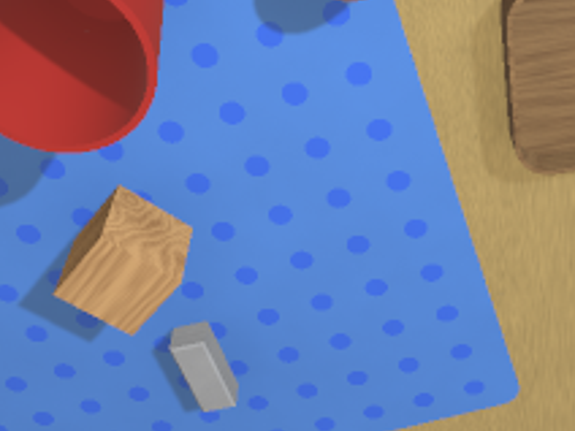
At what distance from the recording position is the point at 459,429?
0.522 m

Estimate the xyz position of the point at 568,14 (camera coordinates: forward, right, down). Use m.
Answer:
(0.362, 0.120, -0.085)

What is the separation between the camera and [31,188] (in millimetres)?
428

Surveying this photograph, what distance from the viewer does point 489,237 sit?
43.7 centimetres

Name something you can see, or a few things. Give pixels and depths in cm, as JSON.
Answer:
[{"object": "cup", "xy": [63, 36], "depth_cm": 35.3}, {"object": "block", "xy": [126, 261], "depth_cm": 39.8}]

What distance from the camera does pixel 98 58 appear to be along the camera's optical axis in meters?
0.350

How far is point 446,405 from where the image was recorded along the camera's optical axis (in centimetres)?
50.8

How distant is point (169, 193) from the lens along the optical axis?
1.400 ft

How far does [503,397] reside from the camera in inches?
19.80

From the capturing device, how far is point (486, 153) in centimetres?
40.7
